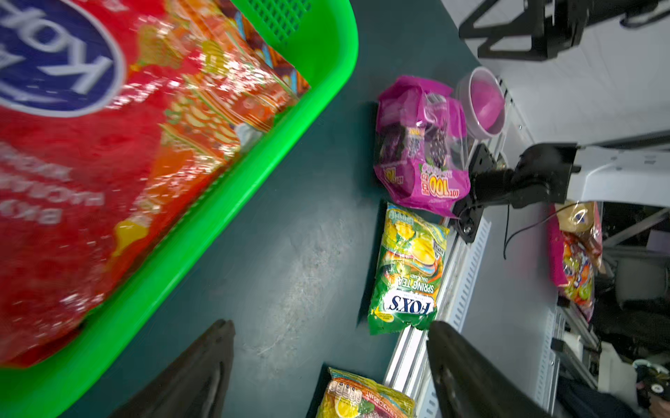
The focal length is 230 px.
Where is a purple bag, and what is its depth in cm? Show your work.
Position in the image: (419, 147)
Endpoints: (420, 209), (426, 79)
Size in pixels = √((426 - 420)² + (209 - 79)²) = 130 px
Real size ≈ 17.2 cm
Distance from the camera = focal length × real size / size in pixels = 230 × 17.2 / 130 = 30.4 cm
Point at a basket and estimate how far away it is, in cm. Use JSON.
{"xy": [310, 31], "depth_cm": 23.7}
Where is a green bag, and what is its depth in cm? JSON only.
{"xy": [410, 262], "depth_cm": 32.4}
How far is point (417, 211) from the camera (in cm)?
38.6
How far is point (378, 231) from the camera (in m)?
0.34
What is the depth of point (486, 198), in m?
0.43
